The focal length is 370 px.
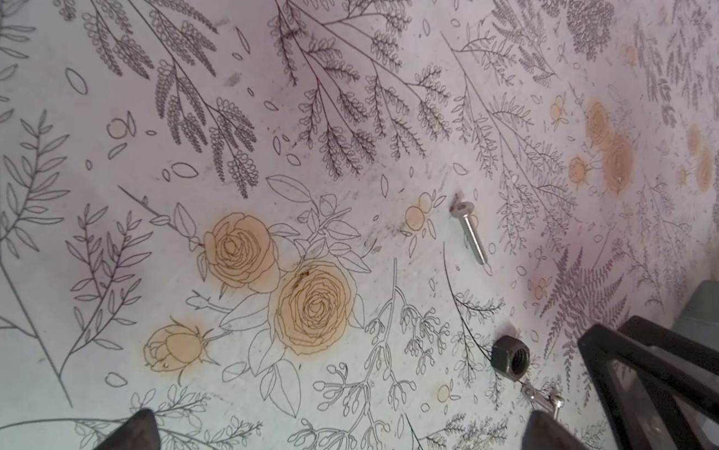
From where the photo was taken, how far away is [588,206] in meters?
0.272

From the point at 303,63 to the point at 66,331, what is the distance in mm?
122

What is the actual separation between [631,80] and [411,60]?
0.216 metres

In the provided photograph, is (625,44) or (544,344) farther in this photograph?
(625,44)

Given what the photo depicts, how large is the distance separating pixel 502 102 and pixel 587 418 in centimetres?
23.5

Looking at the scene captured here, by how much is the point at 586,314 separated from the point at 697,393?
139 mm

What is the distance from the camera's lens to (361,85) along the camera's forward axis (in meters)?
0.167

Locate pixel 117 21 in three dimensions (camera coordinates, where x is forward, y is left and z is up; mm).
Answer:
(117, 79, 62)

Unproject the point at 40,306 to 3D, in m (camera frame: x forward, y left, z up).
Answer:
(0.113, 0.100, -0.024)

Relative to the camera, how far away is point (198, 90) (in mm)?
132

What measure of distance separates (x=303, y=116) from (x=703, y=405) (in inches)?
7.29

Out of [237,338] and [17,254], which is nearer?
[17,254]

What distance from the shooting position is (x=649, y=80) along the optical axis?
30.6 cm

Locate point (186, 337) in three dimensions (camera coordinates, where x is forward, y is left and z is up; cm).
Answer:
(13.7, 6.4, -3.9)

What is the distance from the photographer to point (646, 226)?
1.053 feet

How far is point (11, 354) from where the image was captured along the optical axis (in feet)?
0.363

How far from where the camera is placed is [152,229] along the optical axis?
0.419 ft

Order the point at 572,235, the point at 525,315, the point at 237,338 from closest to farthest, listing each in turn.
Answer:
1. the point at 237,338
2. the point at 525,315
3. the point at 572,235

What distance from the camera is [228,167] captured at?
0.139 metres

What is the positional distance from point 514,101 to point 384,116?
9.6 cm

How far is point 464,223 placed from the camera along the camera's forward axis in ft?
0.662

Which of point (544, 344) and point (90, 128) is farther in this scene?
point (544, 344)

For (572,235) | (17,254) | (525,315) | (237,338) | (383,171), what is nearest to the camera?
(17,254)
